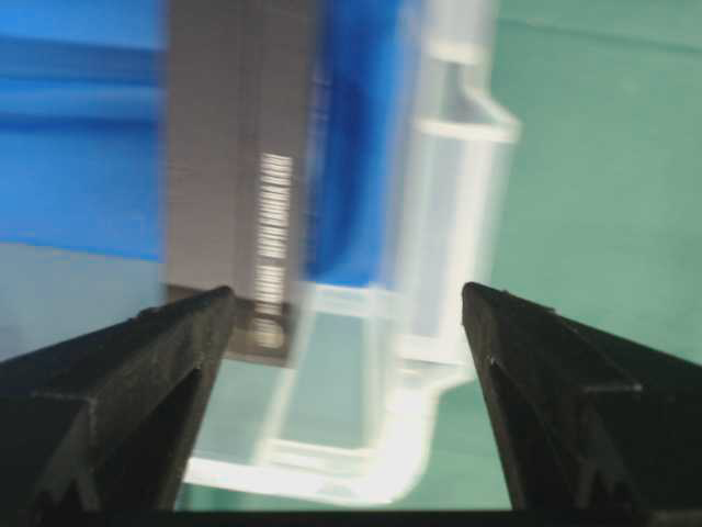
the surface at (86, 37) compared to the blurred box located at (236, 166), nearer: the blurred box located at (236, 166)
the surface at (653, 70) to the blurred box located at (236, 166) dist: 213 mm
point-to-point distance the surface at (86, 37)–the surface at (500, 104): 197 mm
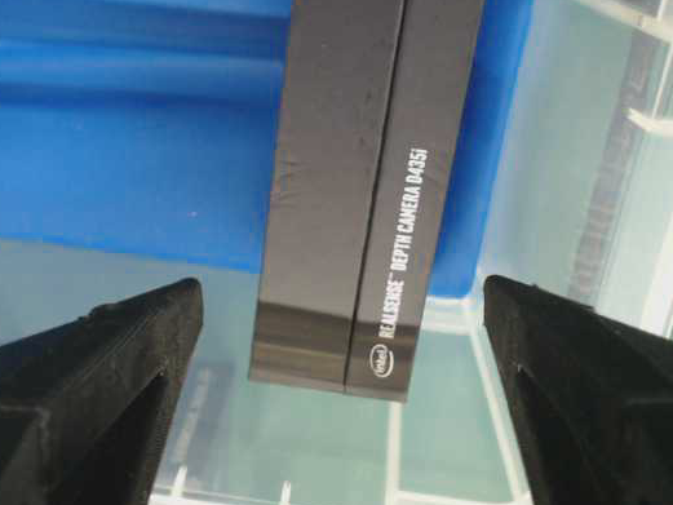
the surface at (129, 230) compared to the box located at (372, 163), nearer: the box located at (372, 163)
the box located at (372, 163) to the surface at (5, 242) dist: 202 mm
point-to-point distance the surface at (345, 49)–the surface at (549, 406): 137 mm
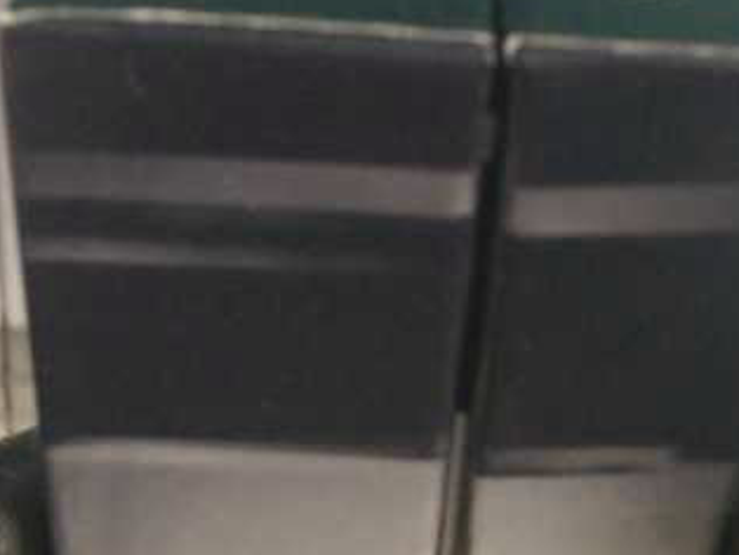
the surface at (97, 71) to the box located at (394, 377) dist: 31 mm
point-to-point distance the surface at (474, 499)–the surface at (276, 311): 23 mm
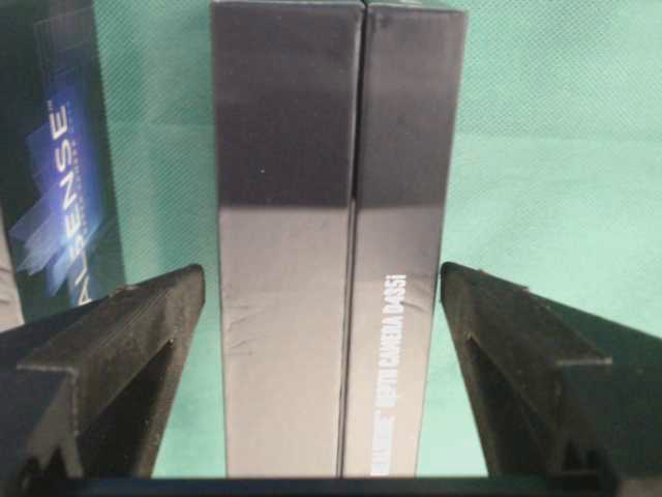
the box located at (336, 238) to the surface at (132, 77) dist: 113 mm
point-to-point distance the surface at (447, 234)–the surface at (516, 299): 131 mm
